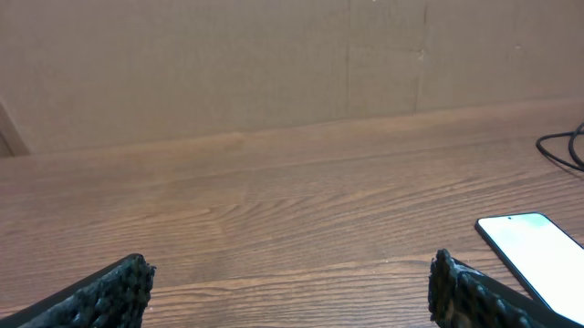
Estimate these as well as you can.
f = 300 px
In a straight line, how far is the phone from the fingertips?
around 32.1 centimetres
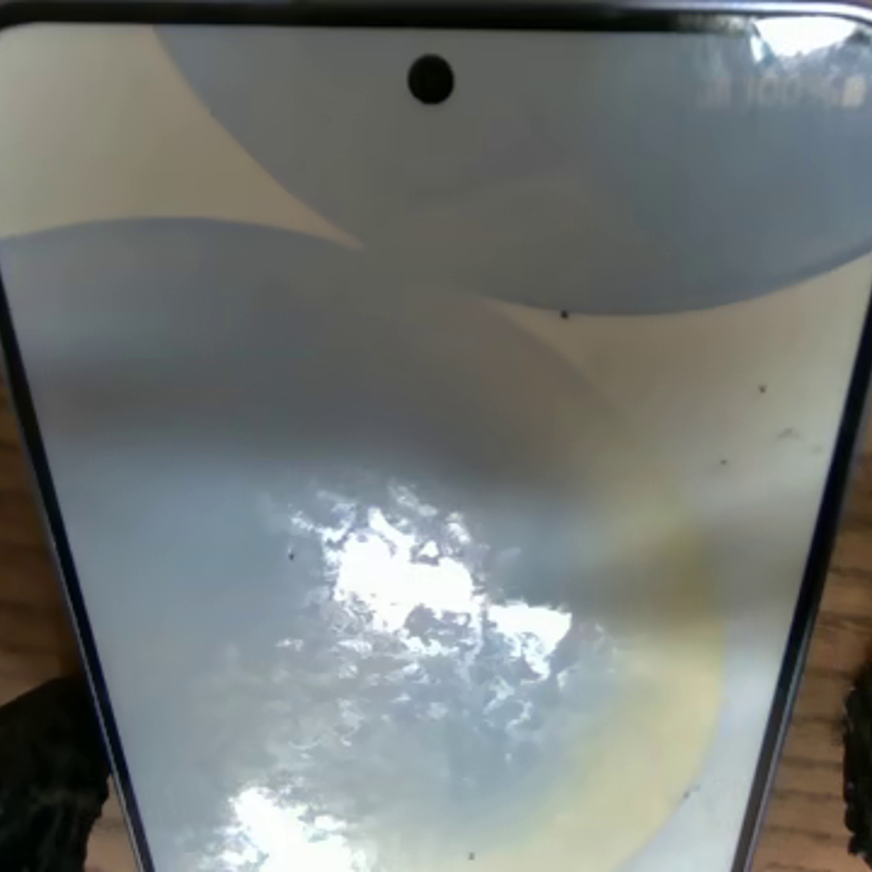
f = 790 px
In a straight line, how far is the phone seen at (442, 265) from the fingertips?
around 5.5 centimetres
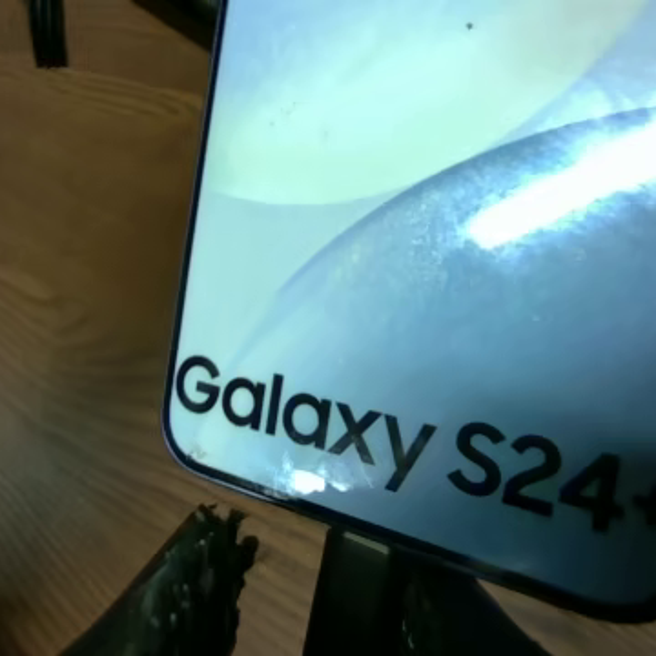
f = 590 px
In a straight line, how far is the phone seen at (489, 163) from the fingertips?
around 6.3 centimetres
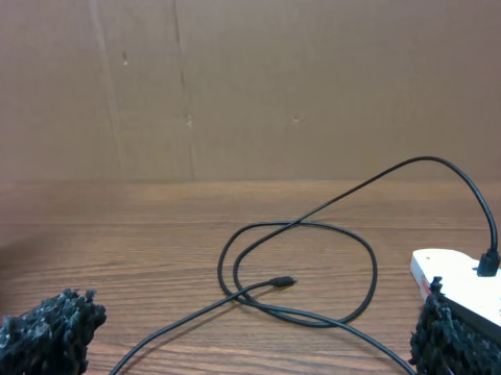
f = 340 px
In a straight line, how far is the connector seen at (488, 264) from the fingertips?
around 27.2 centimetres
